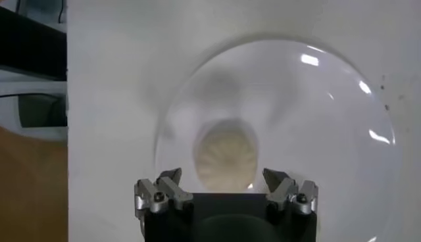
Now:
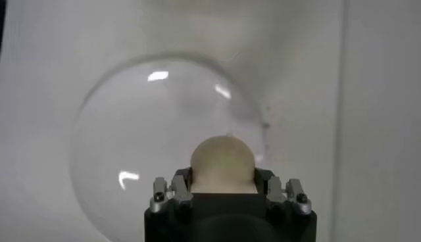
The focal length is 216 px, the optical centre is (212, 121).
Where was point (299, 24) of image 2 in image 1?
out of view
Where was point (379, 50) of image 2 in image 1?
out of view
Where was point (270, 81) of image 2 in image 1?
[386, 47]
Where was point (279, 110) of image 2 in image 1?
[405, 83]
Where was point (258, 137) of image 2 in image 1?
[386, 122]
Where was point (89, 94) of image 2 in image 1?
[165, 97]
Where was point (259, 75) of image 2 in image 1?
[370, 41]
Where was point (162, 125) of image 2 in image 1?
[259, 123]
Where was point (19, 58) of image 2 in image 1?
[84, 67]
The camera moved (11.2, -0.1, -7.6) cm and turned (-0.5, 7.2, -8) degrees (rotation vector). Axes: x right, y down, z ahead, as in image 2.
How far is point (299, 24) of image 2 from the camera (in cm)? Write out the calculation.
Same point in image 1: out of view, so can't triangulate
Depth ≈ 42.3 cm
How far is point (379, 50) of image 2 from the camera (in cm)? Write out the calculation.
Same point in image 1: out of view, so can't triangulate
Depth ≈ 42.9 cm
